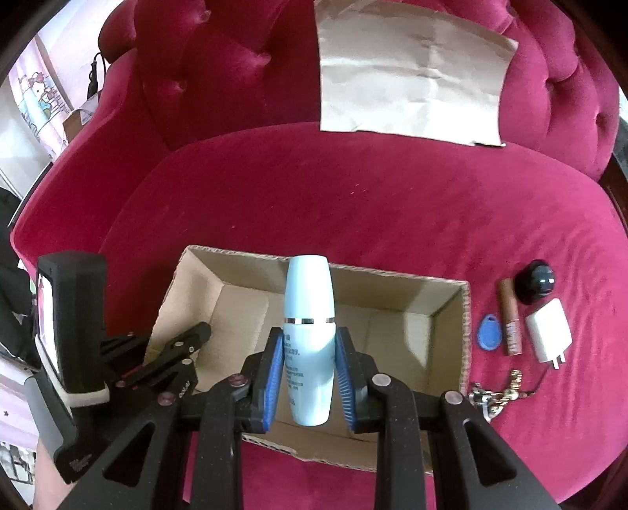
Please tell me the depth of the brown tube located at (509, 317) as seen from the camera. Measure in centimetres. 16.2
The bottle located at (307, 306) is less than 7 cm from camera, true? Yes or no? no
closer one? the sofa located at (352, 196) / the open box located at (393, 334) open box
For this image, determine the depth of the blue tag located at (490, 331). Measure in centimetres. 17.1
